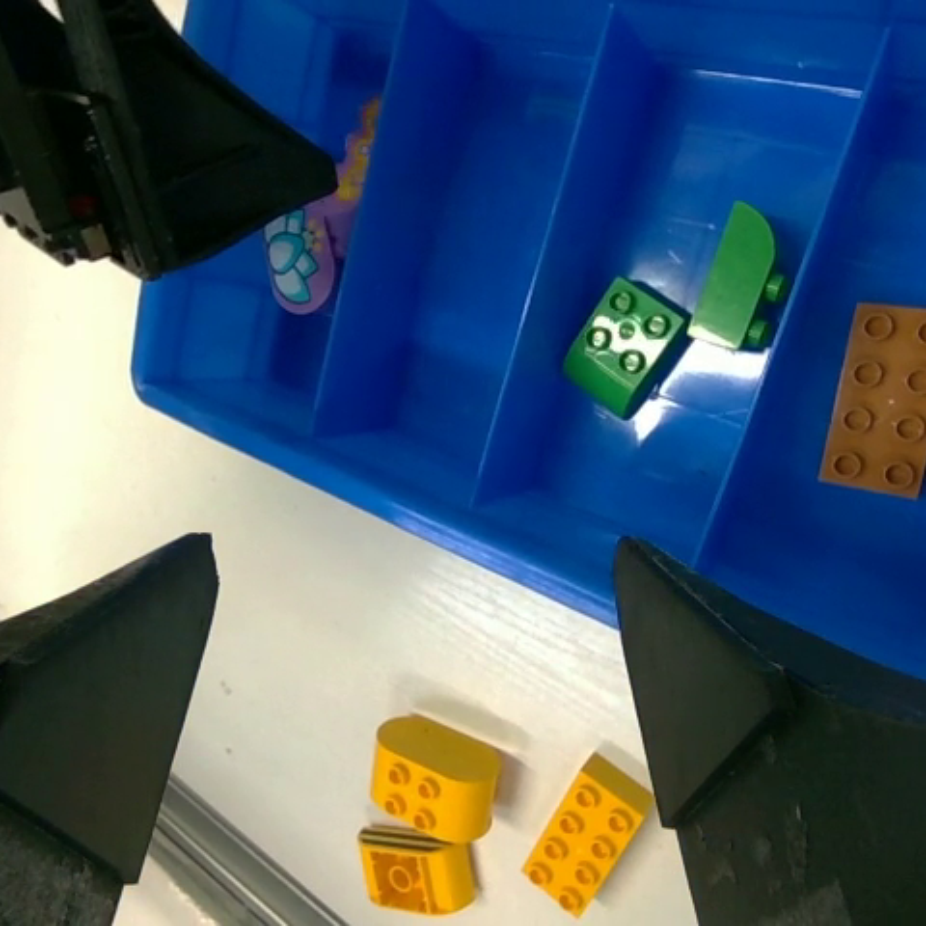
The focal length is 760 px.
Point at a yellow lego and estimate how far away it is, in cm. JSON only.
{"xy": [602, 811], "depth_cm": 32.0}
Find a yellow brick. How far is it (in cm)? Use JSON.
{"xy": [417, 872], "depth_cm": 37.3}
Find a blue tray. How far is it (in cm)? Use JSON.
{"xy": [452, 435], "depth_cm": 35.1}
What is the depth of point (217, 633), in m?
0.454
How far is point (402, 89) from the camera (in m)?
0.292
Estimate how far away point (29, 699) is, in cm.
8.3
